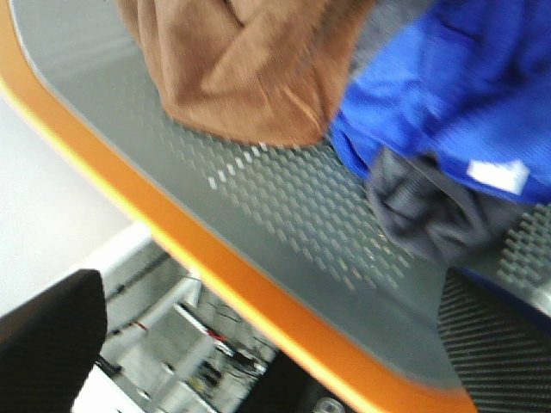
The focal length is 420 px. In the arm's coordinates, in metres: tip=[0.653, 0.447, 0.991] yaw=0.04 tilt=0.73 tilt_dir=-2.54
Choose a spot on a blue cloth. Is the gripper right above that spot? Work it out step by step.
Blue cloth: pixel (456, 90)
Where the gripper would land: (474, 74)
Error right in the image ≈ -0.005 m
Error up in the image ≈ -0.010 m
Image right, in the arm's axes = (cos(yaw), sin(yaw)) = (cos(0.04), sin(0.04)) = (0.999, 0.040)
Image up, in the arm's axes = (-sin(yaw), cos(yaw)) = (-0.040, 0.999)
Move = error right · image right + error up · image up = -0.005 · (0.999, 0.040) + (-0.010) · (-0.040, 0.999) = (-0.005, -0.010) m
Target = tip + move = (0.653, 0.447) + (-0.005, -0.010) = (0.648, 0.437) m
Distance to move = √((-0.005)² + (-0.010)²) = 0.011 m
Lined up (within 0.02 m)? 0.011 < 0.02, so yes
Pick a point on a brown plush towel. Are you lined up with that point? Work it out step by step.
Brown plush towel: pixel (245, 70)
Where the gripper would land: (474, 74)
Error right in the image ≈ -0.119 m
Error up in the image ≈ -0.017 m
Image right, in the arm's axes = (cos(yaw), sin(yaw)) = (cos(0.04), sin(0.04)) = (0.999, 0.040)
Image up, in the arm's axes = (-sin(yaw), cos(yaw)) = (-0.040, 0.999)
Move = error right · image right + error up · image up = -0.119 · (0.999, 0.040) + (-0.017) · (-0.040, 0.999) = (-0.118, -0.022) m
Target = tip + move = (0.653, 0.447) + (-0.118, -0.022) = (0.535, 0.425) m
Distance to move = √((-0.118)² + (-0.022)²) = 0.120 m
Lined up (within 0.02 m)? 0.120 ≥ 0.02, so no
